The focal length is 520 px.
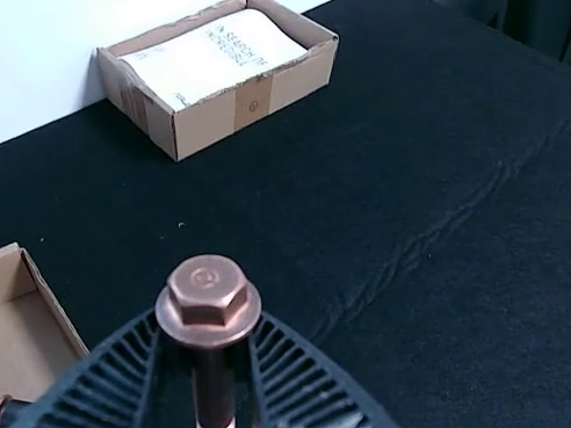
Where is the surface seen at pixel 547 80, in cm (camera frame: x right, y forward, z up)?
(28.7, 59.5, 14.6)

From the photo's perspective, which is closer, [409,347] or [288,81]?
[409,347]

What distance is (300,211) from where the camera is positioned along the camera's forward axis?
454 mm

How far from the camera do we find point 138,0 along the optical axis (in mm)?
533

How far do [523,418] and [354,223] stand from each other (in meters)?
0.187

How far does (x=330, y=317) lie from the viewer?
384mm

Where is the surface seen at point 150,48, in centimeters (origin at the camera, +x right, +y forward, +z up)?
(-14.2, 54.8, 17.4)

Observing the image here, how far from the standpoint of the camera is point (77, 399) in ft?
0.297

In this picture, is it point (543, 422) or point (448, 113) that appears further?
point (448, 113)

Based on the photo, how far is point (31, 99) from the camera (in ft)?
1.686

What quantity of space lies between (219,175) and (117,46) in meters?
0.177

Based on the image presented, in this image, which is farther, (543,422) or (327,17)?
(327,17)

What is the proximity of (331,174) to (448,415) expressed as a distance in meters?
0.231

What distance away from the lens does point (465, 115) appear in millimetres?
551

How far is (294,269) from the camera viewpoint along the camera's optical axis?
0.411 m

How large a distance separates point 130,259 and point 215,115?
0.163 meters

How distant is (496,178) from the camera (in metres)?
0.488

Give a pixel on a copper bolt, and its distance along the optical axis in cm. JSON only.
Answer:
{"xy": [206, 298], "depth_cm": 10.8}
